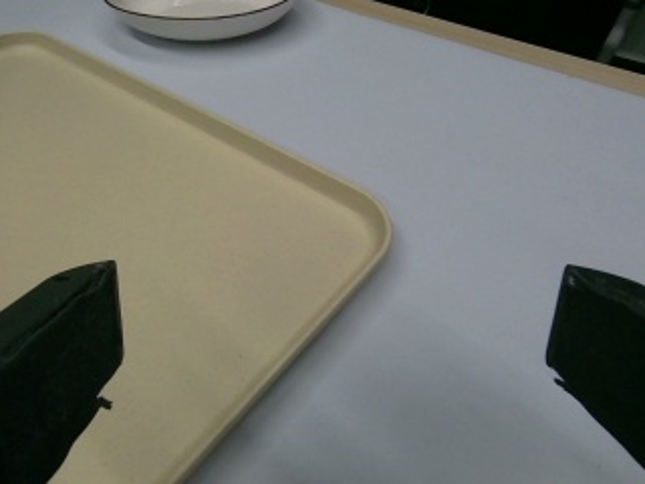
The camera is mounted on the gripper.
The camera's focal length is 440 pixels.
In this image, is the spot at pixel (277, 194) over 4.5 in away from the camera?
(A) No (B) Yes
B
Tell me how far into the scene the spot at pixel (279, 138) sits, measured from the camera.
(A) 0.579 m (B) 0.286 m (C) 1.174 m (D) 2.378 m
B
